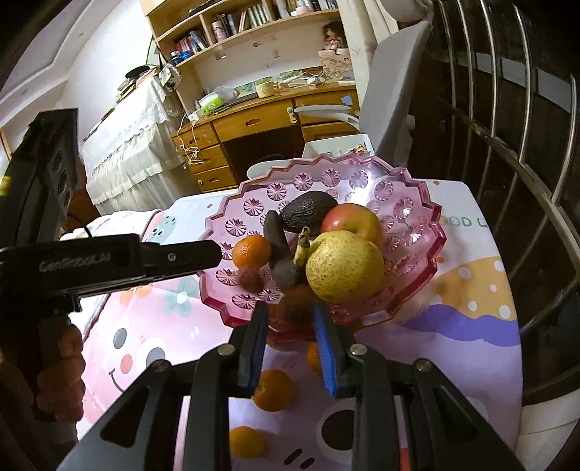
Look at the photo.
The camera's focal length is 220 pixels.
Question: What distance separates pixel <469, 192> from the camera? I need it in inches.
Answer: 11.0 inches

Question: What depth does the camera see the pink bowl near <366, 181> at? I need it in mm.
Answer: 285 millimetres

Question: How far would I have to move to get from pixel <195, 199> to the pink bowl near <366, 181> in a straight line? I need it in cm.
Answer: 39.1 centimetres

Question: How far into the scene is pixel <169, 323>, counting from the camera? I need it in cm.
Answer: 26.7 centimetres

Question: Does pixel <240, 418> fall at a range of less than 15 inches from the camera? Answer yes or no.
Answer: yes

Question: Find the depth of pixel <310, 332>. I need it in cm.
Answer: 14.7 centimetres

